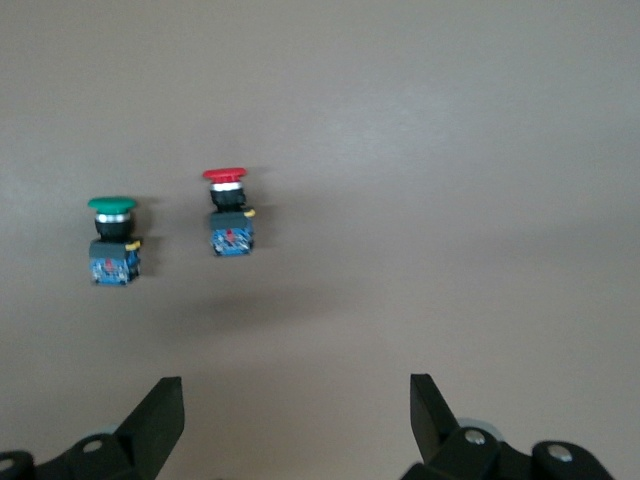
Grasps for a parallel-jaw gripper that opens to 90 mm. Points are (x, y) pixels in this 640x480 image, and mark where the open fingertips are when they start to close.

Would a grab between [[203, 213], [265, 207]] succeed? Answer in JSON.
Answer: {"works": true}

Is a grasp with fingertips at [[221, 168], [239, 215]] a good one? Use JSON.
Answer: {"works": false, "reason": "finger_hits_object"}

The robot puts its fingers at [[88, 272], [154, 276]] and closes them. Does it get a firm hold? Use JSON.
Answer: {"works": true}

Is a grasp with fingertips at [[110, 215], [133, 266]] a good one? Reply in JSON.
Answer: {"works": false, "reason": "too_narrow"}

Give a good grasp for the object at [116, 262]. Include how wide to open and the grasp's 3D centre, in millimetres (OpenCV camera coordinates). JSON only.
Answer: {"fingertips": [[90, 238], [153, 240]], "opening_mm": 61, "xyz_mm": [-193, -2, 371]}

